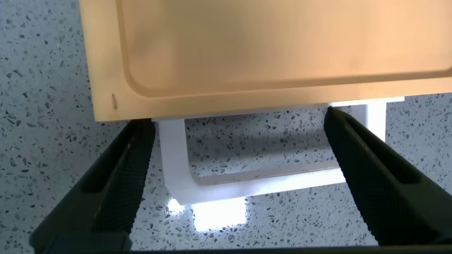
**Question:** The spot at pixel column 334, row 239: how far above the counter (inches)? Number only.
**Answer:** 0.0

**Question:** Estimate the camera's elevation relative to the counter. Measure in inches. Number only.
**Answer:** 6.8

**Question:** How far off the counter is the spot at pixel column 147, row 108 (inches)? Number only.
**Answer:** 3.1

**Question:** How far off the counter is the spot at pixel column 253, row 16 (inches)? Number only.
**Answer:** 2.9

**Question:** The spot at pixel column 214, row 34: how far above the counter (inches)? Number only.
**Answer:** 2.9

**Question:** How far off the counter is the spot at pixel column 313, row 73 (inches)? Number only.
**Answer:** 2.9

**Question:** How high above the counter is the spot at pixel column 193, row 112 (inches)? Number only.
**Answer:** 3.0

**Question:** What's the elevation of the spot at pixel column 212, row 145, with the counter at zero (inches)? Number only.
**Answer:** 0.0

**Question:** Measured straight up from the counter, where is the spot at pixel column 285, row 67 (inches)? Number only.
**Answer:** 3.0

